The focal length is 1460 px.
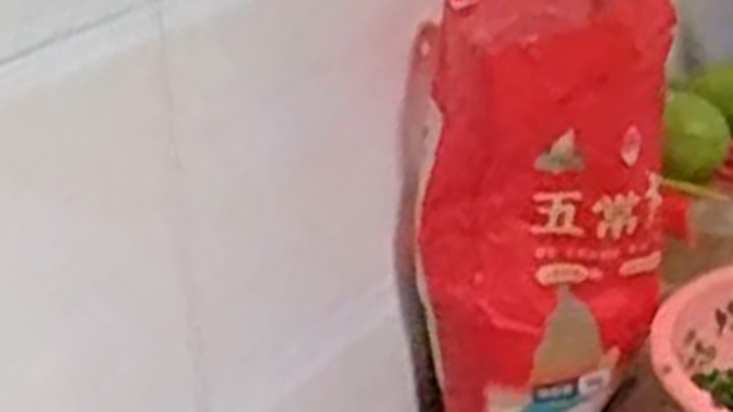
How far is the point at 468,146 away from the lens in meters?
1.068

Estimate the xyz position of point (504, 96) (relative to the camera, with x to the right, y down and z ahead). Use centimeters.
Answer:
(9.8, -7.7, 103.6)

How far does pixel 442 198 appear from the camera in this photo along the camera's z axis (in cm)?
110.2

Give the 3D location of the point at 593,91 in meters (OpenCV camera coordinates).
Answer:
(0.164, -0.083, 1.050)

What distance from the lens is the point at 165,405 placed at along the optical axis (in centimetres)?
106.3

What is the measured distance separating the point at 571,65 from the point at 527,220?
0.137m

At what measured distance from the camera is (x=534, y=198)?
1094 millimetres

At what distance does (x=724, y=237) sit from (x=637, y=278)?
154mm

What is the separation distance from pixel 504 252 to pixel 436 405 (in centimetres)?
16.6

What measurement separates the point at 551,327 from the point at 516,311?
0.032 meters

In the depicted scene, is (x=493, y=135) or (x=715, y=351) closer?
(x=493, y=135)

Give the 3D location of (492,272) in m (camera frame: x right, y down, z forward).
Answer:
(0.096, 0.051, 1.120)

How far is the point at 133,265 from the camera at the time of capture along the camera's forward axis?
1045 mm

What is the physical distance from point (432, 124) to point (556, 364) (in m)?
0.211

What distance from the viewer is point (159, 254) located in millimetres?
1042

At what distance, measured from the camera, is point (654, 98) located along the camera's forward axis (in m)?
1.100

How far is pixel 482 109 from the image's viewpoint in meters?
1.045

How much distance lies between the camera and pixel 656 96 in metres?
1.099

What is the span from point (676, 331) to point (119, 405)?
450 millimetres
